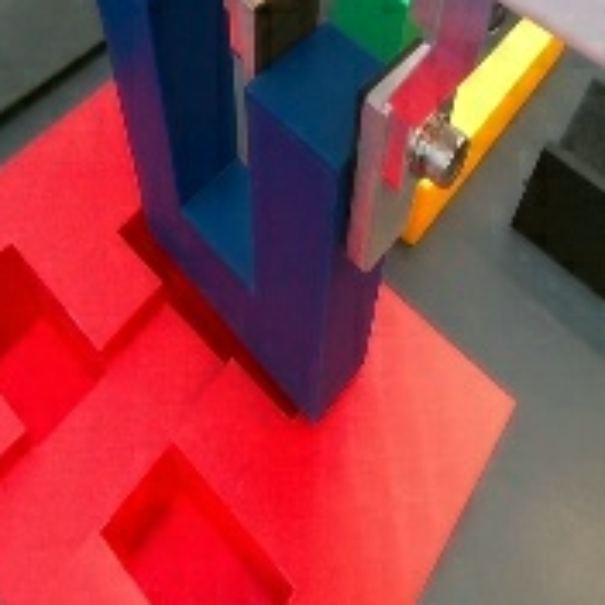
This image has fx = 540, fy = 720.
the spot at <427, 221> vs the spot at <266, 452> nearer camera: the spot at <266, 452>
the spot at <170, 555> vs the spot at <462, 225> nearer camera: the spot at <170, 555>
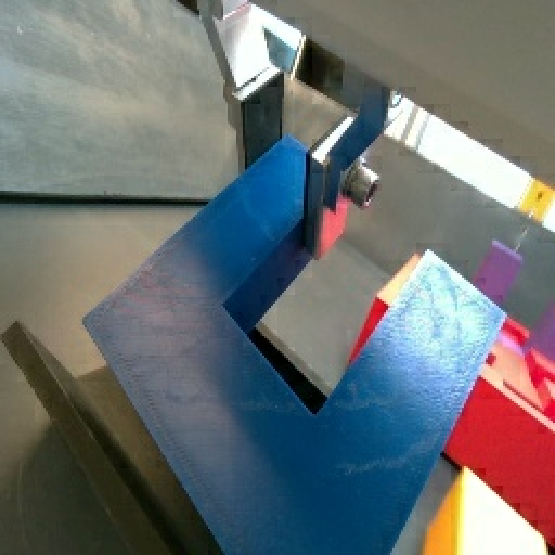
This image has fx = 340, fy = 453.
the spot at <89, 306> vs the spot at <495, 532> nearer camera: the spot at <495, 532>
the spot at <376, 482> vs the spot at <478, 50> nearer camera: the spot at <478, 50>
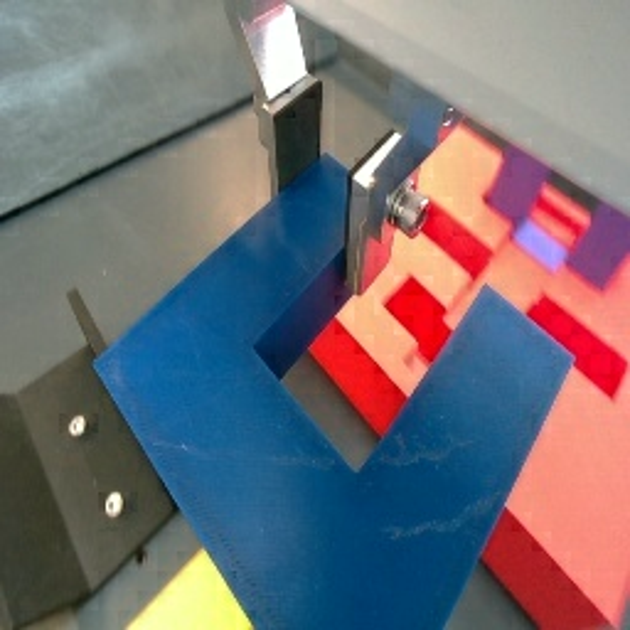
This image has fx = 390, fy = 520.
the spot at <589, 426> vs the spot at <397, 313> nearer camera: the spot at <589, 426>
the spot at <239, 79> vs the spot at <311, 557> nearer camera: the spot at <311, 557>
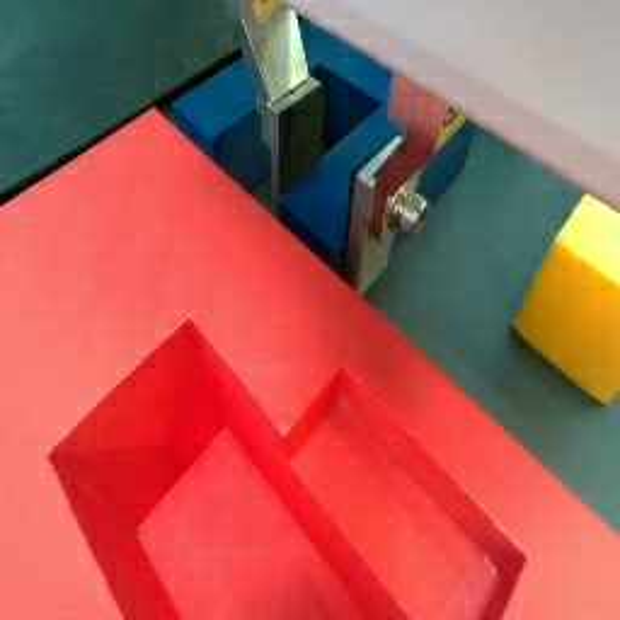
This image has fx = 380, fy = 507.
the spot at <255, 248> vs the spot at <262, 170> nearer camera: the spot at <255, 248>
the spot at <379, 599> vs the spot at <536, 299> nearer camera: the spot at <379, 599>
